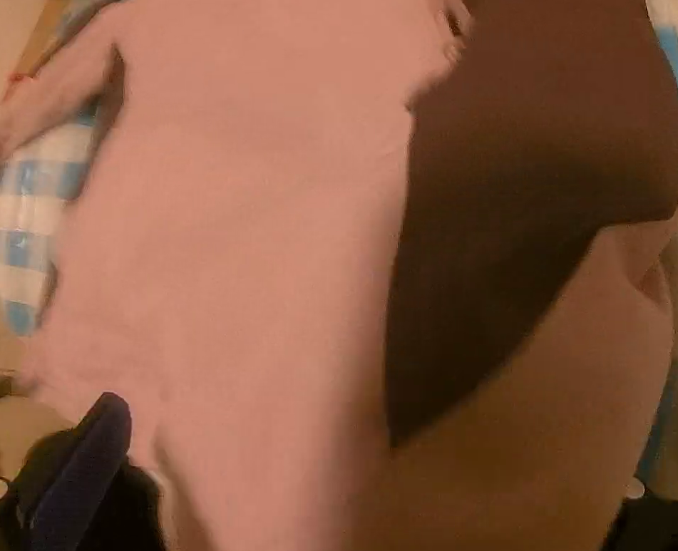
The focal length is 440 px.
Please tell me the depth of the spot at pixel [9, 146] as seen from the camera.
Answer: ~52.2 centimetres
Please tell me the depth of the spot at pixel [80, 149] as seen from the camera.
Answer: ~49.8 centimetres
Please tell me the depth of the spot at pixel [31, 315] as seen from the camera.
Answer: ~50.6 centimetres
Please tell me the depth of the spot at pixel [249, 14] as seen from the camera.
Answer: ~21.0 centimetres
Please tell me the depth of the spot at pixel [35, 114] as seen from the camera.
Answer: ~47.4 centimetres
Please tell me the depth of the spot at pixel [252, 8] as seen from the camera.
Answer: ~21.0 centimetres
